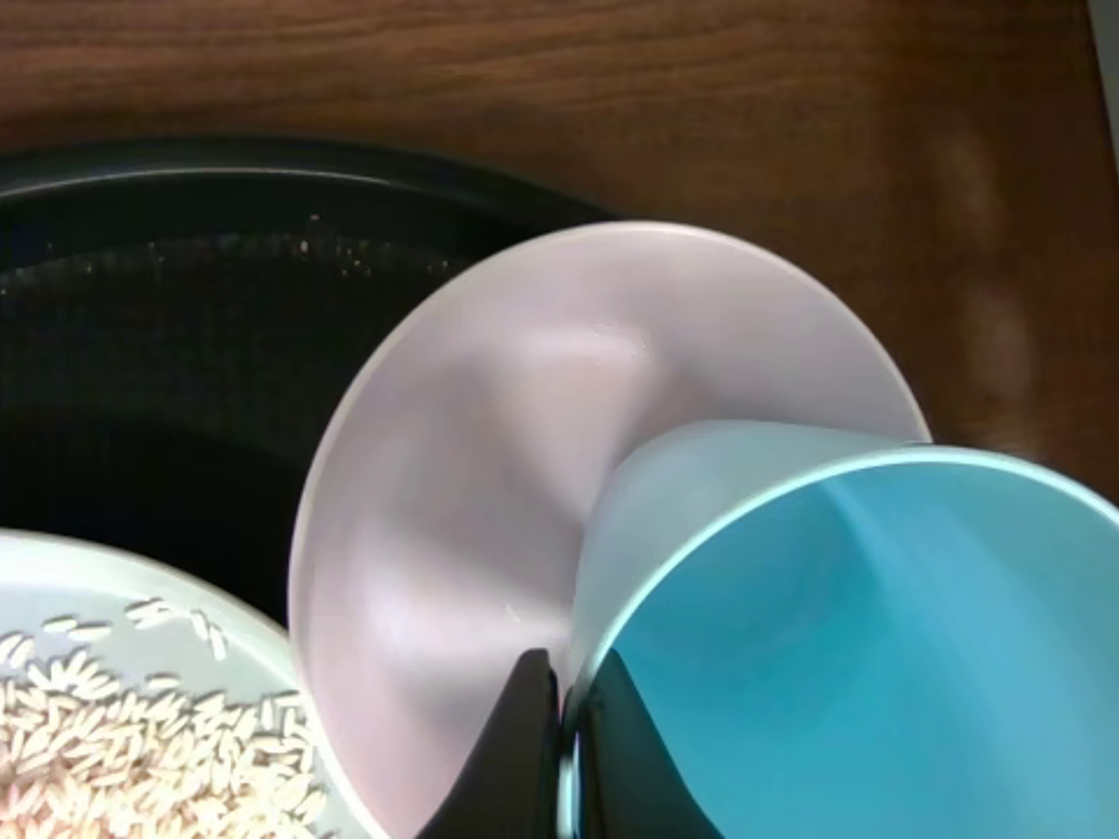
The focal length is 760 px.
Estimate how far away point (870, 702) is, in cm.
13.9
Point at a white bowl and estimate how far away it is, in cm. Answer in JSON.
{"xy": [635, 327], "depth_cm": 15.4}
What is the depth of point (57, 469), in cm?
15.5
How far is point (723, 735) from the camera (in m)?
0.145
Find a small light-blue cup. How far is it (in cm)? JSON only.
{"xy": [898, 625], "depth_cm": 14.1}
